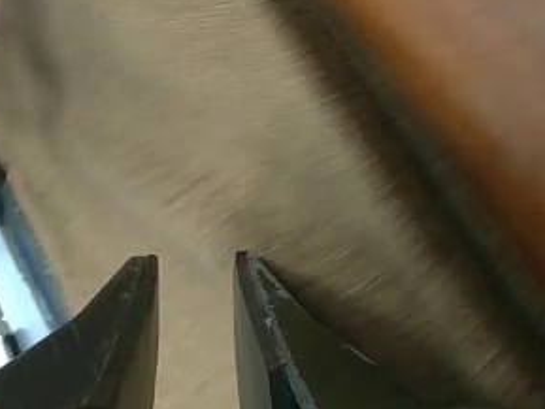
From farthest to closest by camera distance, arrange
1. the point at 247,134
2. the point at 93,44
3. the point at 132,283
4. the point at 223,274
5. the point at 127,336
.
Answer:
the point at 93,44 > the point at 223,274 > the point at 247,134 > the point at 132,283 > the point at 127,336

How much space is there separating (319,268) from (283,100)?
0.032 m

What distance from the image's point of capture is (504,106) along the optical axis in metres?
0.091

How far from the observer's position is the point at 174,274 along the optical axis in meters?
0.210

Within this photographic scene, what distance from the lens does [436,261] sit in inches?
4.24

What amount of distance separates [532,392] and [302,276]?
0.056 m

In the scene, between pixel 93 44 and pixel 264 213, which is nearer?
pixel 264 213

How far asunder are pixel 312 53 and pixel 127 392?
0.059m

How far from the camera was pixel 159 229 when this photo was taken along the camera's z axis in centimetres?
21.2

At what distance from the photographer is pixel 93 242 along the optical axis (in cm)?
28.5

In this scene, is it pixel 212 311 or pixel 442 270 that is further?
pixel 212 311

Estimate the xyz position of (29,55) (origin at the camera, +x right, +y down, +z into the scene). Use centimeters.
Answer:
(-10.2, -6.2, 30.0)

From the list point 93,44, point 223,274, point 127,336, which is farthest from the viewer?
point 93,44

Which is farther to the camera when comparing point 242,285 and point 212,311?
point 212,311

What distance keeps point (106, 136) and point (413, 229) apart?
14.6cm

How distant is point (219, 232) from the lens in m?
0.175

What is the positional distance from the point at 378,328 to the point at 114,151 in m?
0.128

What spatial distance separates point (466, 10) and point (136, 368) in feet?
0.235

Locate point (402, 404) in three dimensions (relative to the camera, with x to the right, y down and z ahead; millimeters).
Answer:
(14, 21, 81)

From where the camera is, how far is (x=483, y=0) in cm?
8.7

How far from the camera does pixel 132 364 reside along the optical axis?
113 millimetres

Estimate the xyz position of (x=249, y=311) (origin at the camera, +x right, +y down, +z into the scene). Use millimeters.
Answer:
(-4, 18, 124)

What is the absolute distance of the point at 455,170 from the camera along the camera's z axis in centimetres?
10.1
